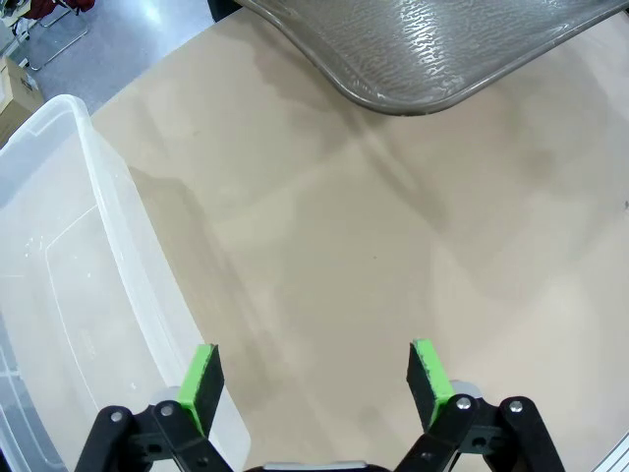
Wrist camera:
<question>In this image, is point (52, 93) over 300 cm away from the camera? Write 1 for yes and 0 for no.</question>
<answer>0</answer>
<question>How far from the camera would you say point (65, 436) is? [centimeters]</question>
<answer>25.9 cm.</answer>
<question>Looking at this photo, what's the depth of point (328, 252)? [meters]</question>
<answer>0.265 m.</answer>
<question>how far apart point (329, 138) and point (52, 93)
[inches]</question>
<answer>81.1 in.</answer>
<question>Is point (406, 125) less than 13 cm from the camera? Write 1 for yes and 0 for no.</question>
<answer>0</answer>
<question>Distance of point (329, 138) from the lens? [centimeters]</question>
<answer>28.2 cm.</answer>
